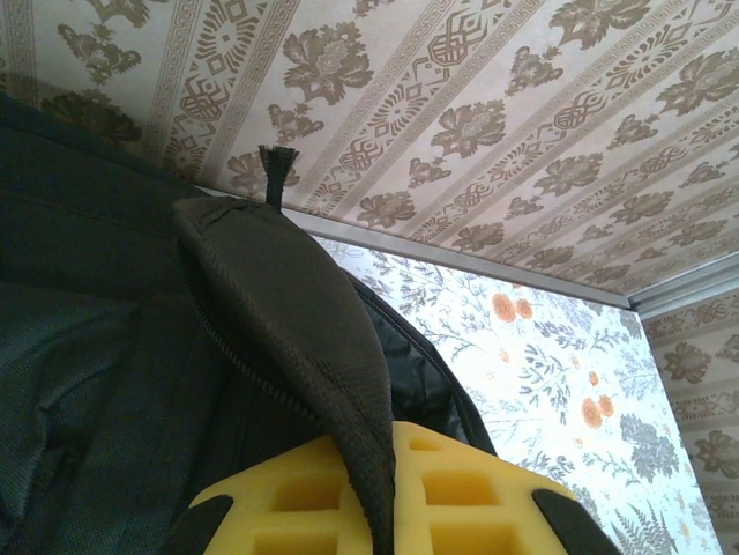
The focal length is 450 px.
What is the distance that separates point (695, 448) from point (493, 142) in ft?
2.08

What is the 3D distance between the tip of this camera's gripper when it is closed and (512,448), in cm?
44.4

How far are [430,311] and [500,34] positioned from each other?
0.28 m

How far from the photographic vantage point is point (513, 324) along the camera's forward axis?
570 mm

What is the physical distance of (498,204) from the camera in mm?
507

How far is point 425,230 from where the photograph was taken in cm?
54.5

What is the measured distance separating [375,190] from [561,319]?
34.6 cm

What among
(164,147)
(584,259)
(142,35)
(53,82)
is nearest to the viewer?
(142,35)

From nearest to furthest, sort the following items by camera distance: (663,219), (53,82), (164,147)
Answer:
(53,82)
(164,147)
(663,219)

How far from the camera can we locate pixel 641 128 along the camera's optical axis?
41.6cm

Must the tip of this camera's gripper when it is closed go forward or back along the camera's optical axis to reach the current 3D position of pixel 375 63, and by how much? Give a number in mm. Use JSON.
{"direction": "forward", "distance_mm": 236}

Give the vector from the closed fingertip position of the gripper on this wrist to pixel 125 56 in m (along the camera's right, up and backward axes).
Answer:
(-0.174, 0.188, -0.215)

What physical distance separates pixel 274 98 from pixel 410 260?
239 millimetres

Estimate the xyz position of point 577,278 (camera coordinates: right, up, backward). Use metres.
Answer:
(0.325, 0.000, -0.713)

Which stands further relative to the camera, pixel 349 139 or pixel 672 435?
pixel 672 435

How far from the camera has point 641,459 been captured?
1.966 feet

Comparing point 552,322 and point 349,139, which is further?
point 552,322

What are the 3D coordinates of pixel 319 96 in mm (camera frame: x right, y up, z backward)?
(-43, 143, -353)

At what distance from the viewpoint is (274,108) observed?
0.36m

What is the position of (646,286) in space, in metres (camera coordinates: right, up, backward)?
(0.470, -0.014, -0.769)

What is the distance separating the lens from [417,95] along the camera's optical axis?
36.0 cm

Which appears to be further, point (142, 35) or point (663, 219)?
point (663, 219)

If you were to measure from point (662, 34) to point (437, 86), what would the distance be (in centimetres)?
16.6

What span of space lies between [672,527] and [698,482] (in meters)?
0.17

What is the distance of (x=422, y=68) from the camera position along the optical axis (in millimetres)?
337

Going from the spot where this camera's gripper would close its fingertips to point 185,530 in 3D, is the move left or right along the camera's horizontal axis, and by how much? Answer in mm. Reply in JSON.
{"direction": "left", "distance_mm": 26}

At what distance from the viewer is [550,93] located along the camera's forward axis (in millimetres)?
368
